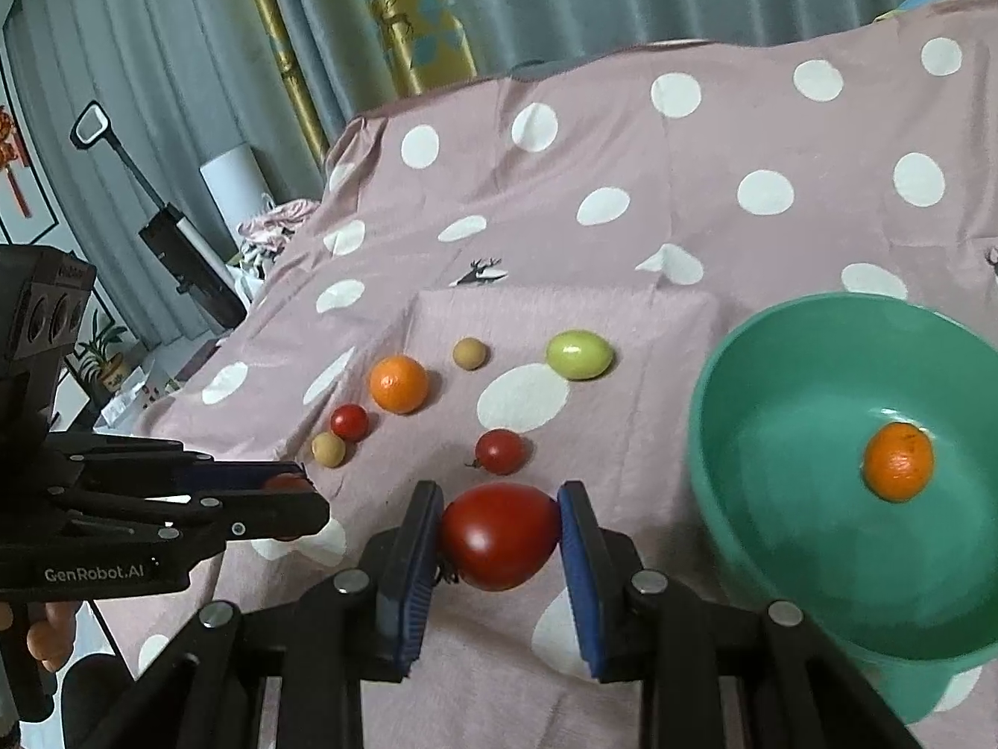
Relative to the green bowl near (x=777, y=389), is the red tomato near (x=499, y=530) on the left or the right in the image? left
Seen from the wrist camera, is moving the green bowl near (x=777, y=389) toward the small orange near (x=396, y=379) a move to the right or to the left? left
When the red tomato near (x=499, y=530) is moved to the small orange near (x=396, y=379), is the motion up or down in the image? up
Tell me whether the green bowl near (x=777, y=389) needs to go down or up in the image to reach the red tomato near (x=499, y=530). down
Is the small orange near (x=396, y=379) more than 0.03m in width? yes
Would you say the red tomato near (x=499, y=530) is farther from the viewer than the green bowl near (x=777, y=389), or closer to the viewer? closer
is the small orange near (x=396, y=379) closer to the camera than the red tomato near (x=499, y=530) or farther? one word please farther
